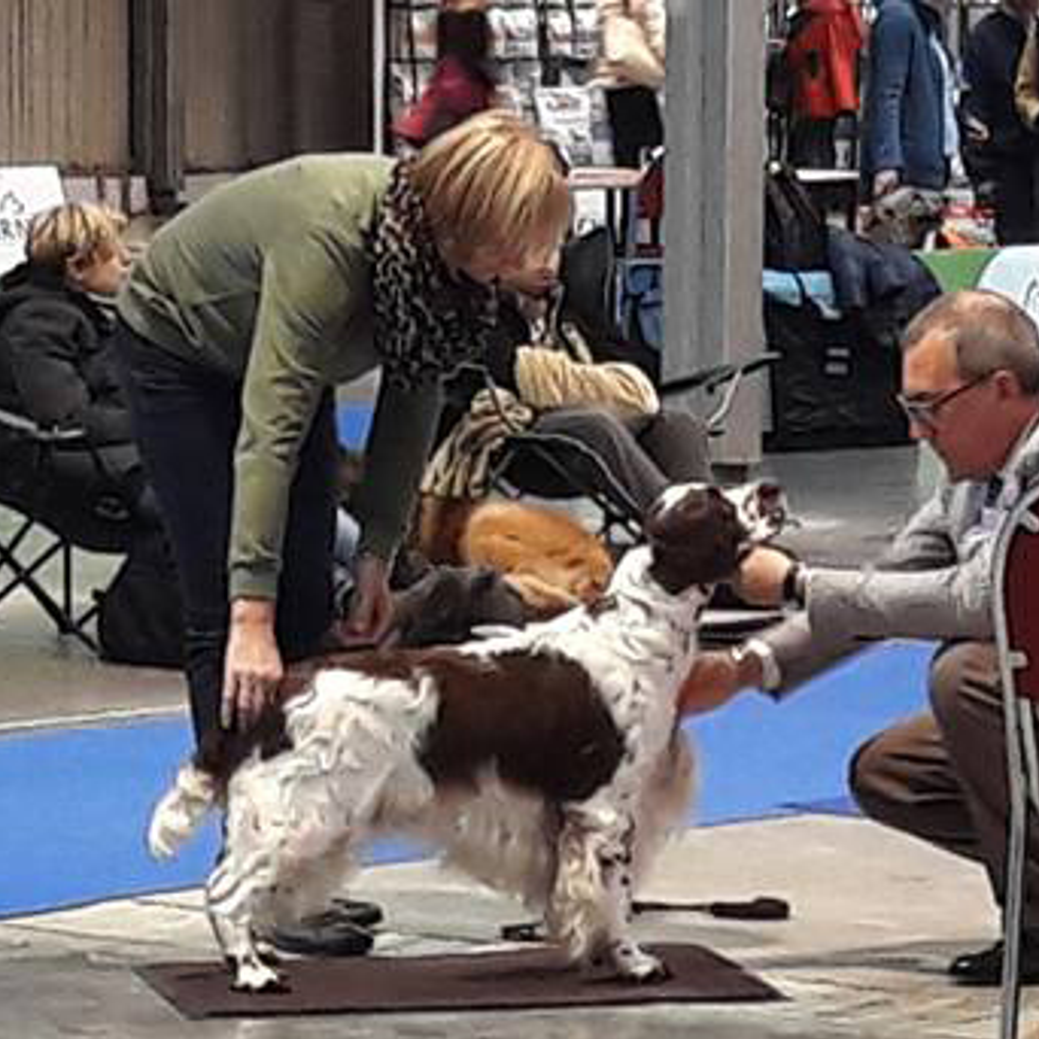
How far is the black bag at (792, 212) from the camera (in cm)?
1448.4
